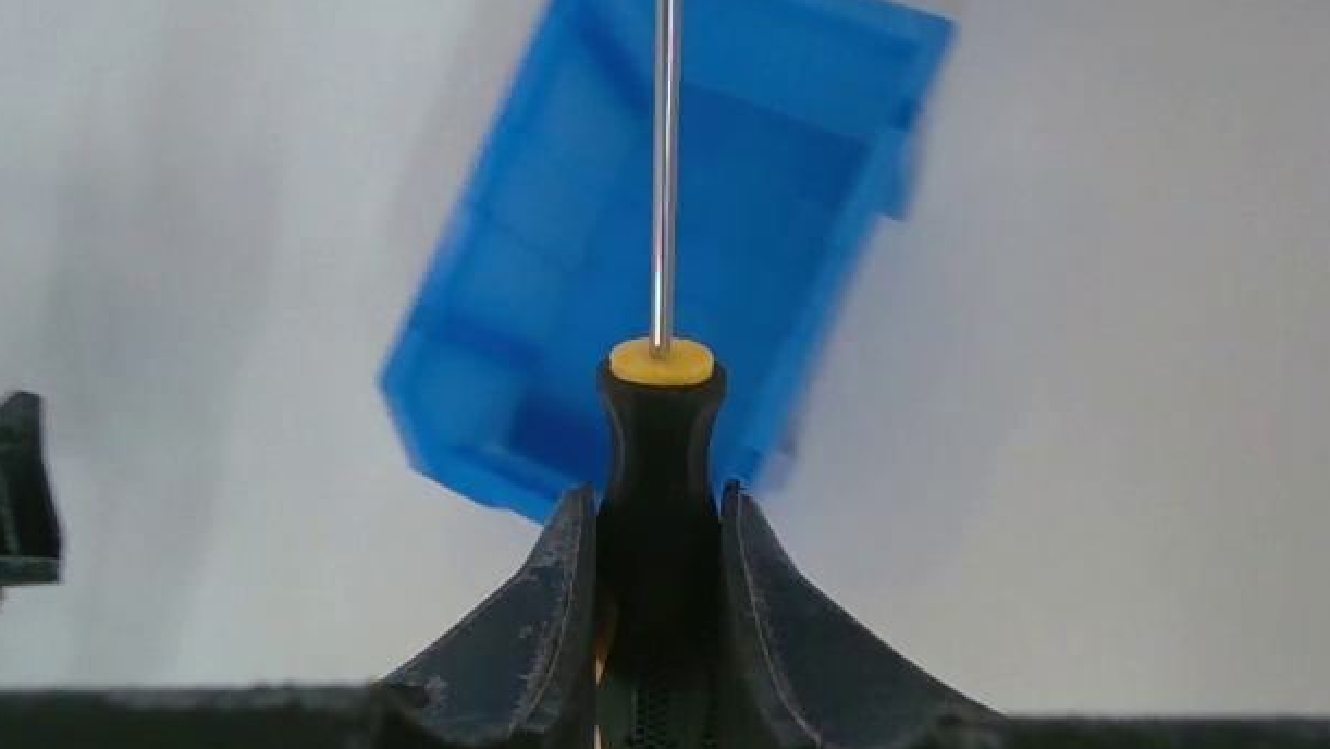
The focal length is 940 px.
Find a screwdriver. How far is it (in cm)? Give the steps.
Position in the image: (660, 467)
Endpoints: (606, 359), (715, 361)
Size in pixels = sqrt((715 - 606)^2 + (361 - 359)^2) = 109 px
True size ≈ 1.5 cm
Depth = focal length * true size / size in pixels = 940 * 1.5 / 109 = 12.9 cm
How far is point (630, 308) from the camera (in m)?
0.46
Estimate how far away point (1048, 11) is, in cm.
43.1
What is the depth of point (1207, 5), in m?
0.42
